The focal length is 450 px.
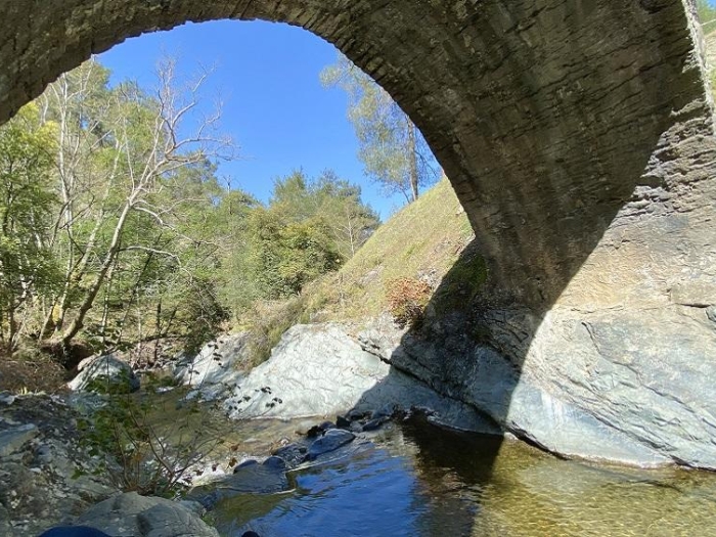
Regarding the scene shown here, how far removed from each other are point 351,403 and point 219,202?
2517 centimetres

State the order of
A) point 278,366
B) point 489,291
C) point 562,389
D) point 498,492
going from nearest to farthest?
point 498,492 → point 562,389 → point 489,291 → point 278,366

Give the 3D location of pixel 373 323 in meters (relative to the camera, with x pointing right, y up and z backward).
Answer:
(0.33, -1.17, -9.51)

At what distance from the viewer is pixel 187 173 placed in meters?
26.9

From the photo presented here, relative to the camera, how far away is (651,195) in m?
4.81

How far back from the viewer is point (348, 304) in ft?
36.8

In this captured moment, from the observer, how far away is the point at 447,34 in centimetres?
415

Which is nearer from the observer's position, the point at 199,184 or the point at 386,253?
the point at 386,253

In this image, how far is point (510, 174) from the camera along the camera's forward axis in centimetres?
538

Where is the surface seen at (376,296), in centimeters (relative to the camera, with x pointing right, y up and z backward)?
(44, -64, -1046)

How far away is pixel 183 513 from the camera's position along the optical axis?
2.95 m

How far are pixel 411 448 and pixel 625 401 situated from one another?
2639 millimetres

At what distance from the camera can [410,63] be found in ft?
14.7

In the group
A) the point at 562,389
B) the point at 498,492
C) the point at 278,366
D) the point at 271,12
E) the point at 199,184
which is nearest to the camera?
the point at 271,12

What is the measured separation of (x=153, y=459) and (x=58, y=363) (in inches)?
276

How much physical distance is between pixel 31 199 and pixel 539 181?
421 inches

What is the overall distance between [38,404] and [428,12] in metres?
5.73

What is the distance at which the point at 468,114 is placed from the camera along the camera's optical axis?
4963 millimetres

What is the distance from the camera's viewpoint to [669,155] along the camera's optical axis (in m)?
4.56

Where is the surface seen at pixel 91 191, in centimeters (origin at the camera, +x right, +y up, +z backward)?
(-862, 248, -1442)

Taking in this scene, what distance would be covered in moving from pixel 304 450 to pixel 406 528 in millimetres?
2965

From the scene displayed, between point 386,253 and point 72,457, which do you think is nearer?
point 72,457

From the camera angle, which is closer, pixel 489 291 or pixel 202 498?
pixel 202 498
